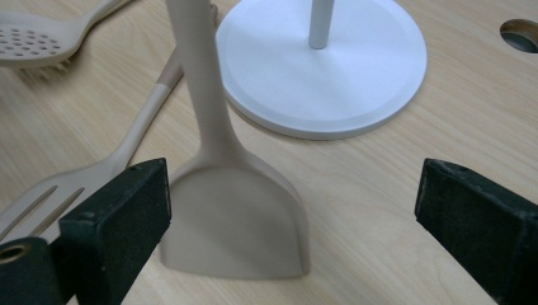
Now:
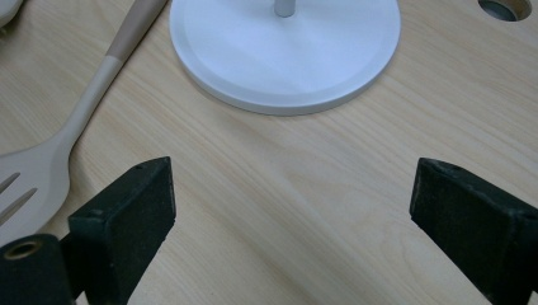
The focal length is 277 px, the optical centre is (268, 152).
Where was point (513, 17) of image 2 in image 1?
[536, 48]
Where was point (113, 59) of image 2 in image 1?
[163, 86]
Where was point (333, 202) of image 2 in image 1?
[367, 223]
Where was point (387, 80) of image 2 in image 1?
[415, 108]
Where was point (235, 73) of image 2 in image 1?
[273, 100]
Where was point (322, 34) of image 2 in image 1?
[353, 66]
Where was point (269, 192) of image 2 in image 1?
[306, 212]
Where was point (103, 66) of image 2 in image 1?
[154, 93]
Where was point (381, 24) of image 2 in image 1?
[408, 56]
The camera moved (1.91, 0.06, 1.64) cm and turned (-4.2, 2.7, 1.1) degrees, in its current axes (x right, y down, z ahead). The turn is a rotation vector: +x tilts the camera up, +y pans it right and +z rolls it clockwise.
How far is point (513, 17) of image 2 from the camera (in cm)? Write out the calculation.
Same point in image 1: (536, 48)
Lens distortion: small
Without the rotation = (536, 48) rotated by (4.2, -2.7, -1.1) degrees = (517, 24)
Parallax in y = 24 - 17 = 7 px, too small to triangulate
Depth by eye ≈ 27.4 cm
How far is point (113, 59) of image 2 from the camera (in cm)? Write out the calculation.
Same point in image 1: (163, 86)
Lens distortion: small
Without the rotation = (163, 86) rotated by (4.2, -2.7, -1.1) degrees = (144, 65)
Parallax in x = 144 - 113 = 31 px
Pixels from centre = 144 - 268 = -124 px
Depth = (focal length · move right - pixels from centre · move ahead) / parallax = (277 · 1.91 - (-124) · 1.64) / 31 = (529.07 - (-203.36)) / 31 = 732.43 / 31 = 23.6 cm
